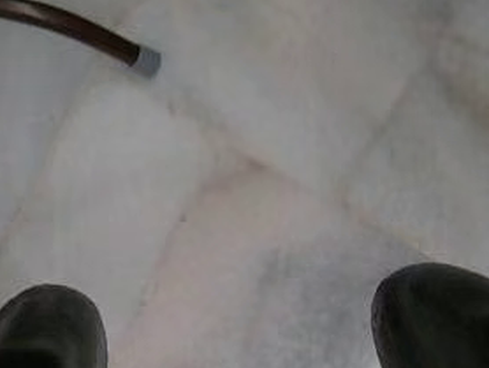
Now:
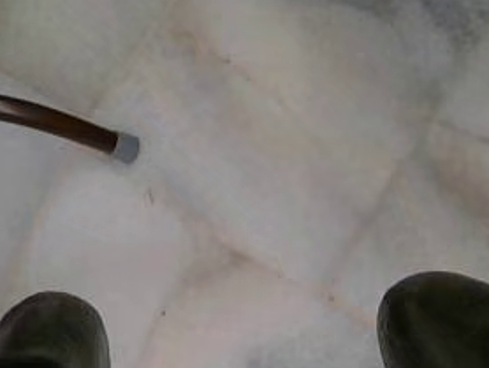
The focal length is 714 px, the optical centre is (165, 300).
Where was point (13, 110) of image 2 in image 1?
[41, 14]
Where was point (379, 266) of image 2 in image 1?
[391, 175]
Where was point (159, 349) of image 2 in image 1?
[179, 253]
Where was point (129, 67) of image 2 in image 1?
out of view
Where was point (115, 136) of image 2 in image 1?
[137, 49]
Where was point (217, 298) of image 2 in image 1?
[235, 205]
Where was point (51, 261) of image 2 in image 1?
[75, 170]
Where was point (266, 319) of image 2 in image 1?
[283, 224]
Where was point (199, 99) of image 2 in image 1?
[218, 17]
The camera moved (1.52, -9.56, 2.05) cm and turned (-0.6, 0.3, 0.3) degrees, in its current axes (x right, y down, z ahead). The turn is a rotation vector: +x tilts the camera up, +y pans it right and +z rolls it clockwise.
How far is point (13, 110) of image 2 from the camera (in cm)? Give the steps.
In image 1: (41, 14)
Lens distortion: small
Without the rotation = (41, 14) rotated by (0.6, -0.3, -0.3) degrees = (35, 6)
Parallax in y = 6 − 110 = -104 px
Pixels from centre = 6 − 300 = -294 px
Depth = (focal length × move down − pixels from centre × move ahead) / parallax = (714 × (-9.56) − (-294) × 2.05) / (-104) = (-6825.84 − (-602.7)) / (-104) = -6223.14 / (-104) = 59.8 cm
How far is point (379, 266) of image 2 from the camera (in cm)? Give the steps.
In image 1: (391, 175)
Lens distortion: small
Without the rotation = (391, 175) rotated by (0.6, -0.3, -0.3) degrees = (387, 166)
Parallax in y = 166 − 266 = -100 px
Pixels from centre = 166 − 300 = -134 px
Depth = (focal length × move down − pixels from centre × move ahead) / parallax = (714 × (-9.56) − (-134) × 2.05) / (-100) = (-6825.84 − (-274.7)) / (-100) = -6551.14 / (-100) = 65.5 cm
